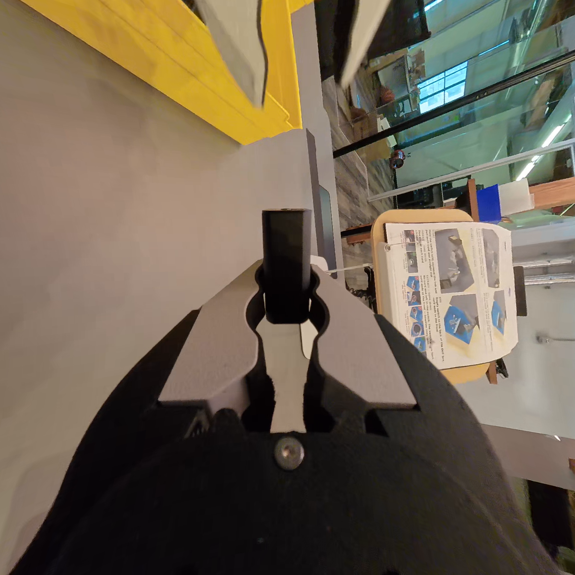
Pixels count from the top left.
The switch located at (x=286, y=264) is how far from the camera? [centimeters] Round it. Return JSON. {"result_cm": 10}
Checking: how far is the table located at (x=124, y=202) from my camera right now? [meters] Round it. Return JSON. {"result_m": 0.24}
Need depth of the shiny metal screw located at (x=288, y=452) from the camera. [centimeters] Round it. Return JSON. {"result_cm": 5}
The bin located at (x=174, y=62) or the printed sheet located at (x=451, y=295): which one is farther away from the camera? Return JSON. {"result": "printed sheet"}
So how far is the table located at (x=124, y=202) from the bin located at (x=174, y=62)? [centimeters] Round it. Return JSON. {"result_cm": 14}
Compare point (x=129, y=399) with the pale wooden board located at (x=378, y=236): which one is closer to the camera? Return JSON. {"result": "point (x=129, y=399)"}
